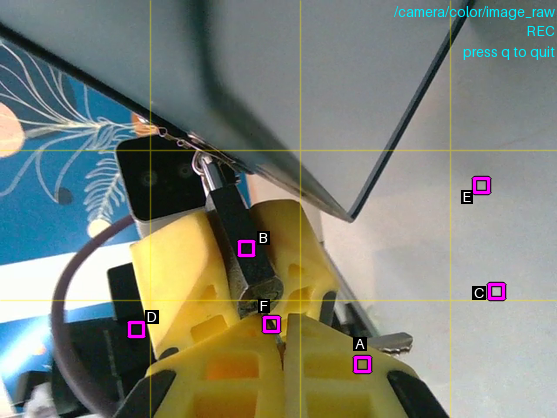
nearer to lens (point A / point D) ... Point A.
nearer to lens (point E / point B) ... Point B.
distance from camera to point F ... 3 in.
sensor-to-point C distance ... 7 in.
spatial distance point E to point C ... 2 in.
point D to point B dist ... 4 in.
